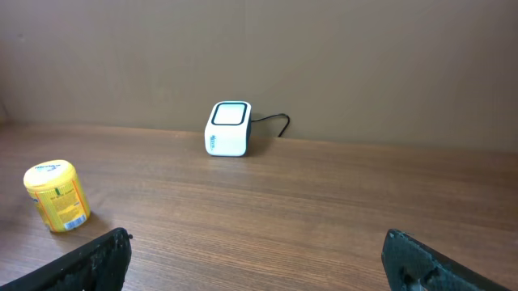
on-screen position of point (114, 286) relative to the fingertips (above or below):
below
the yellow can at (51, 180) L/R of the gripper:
left
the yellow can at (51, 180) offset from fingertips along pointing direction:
0.213 meters
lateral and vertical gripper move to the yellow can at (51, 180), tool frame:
0.267 meters to the left, 0.111 meters down
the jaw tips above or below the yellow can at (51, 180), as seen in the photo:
below
